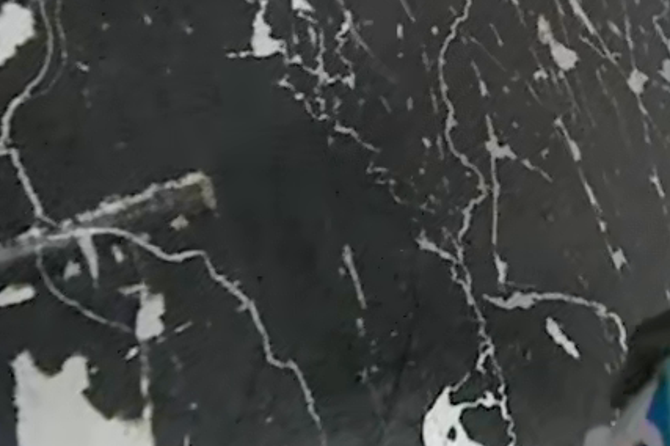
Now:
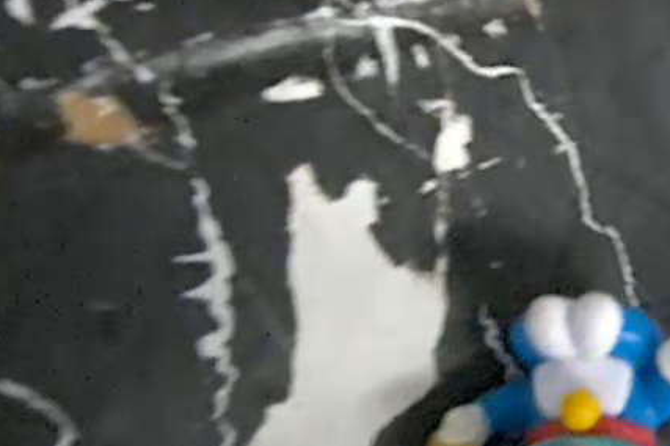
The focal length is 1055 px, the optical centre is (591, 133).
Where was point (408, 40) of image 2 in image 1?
[106, 242]
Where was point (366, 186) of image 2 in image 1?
[78, 360]
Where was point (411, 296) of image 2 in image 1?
[123, 440]
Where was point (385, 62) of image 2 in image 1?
[87, 262]
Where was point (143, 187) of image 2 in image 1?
out of view
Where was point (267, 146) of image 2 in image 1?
out of view
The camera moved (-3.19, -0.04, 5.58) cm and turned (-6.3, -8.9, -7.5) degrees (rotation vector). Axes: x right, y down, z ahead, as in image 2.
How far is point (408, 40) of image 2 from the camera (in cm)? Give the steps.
Match in image 1: (106, 242)
Lens distortion: small, but non-square pixels can throw off triangulation
Depth: about 14.5 cm
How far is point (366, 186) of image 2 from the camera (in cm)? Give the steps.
Match in image 1: (78, 360)
Lens distortion: small, but non-square pixels can throw off triangulation
Depth: about 14.0 cm
